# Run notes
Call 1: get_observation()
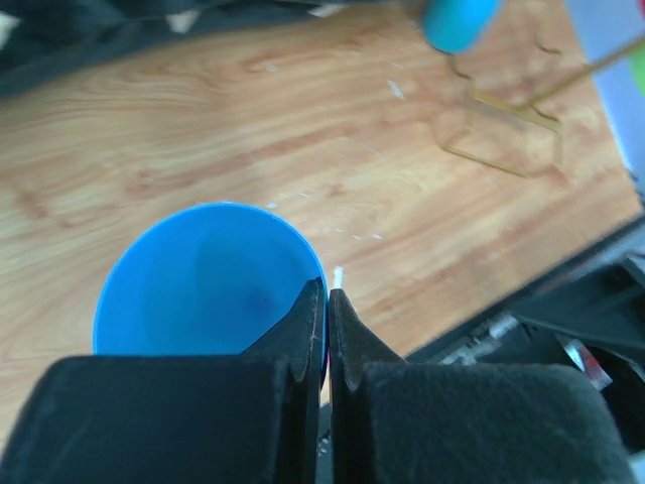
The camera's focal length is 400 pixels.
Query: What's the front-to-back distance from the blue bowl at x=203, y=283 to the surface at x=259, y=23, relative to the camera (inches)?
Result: 8.3 in.
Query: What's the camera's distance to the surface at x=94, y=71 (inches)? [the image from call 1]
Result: 14.3 in.
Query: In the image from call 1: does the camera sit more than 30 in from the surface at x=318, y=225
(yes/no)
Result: No.
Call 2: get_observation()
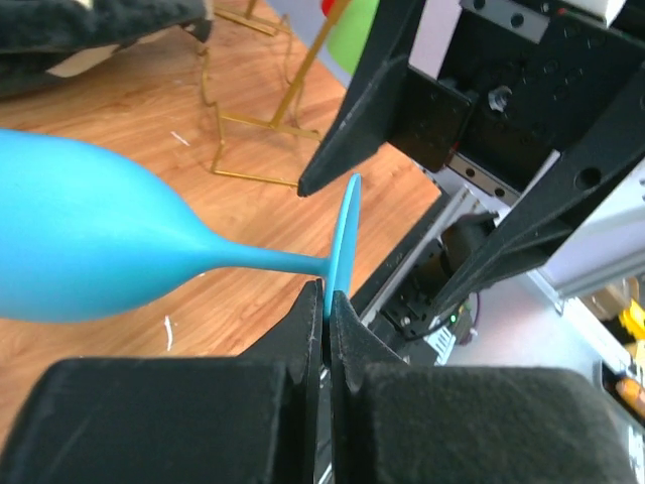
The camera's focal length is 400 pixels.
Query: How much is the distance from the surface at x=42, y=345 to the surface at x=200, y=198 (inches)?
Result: 8.6 in.
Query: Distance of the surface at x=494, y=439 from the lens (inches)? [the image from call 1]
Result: 1.2 in.
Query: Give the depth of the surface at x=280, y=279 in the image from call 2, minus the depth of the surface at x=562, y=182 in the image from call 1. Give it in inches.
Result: -4.3 in.
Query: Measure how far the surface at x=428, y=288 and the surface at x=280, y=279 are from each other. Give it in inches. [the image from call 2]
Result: 8.5 in.
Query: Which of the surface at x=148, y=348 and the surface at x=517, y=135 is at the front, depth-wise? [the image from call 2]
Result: The surface at x=517, y=135.
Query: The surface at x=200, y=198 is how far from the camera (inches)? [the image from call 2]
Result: 18.4 in.
